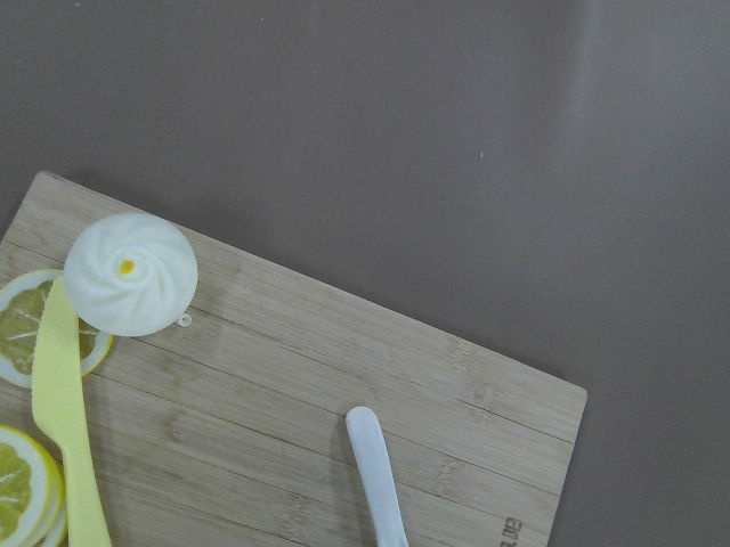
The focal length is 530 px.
depth at the surface at x=99, y=279 (mm): 235
distance camera to the surface at x=242, y=460 (mm): 273
distance camera to the surface at x=606, y=291 (mm): 343
the surface at x=618, y=114 depth from viewpoint (mm): 367
sensor-to-surface at x=485, y=67 distance (mm): 349
d(the surface at x=485, y=67, the surface at x=719, y=21) (mm): 204
the surface at x=719, y=21 or the surface at x=355, y=186 farther away: surface at x=719, y=21
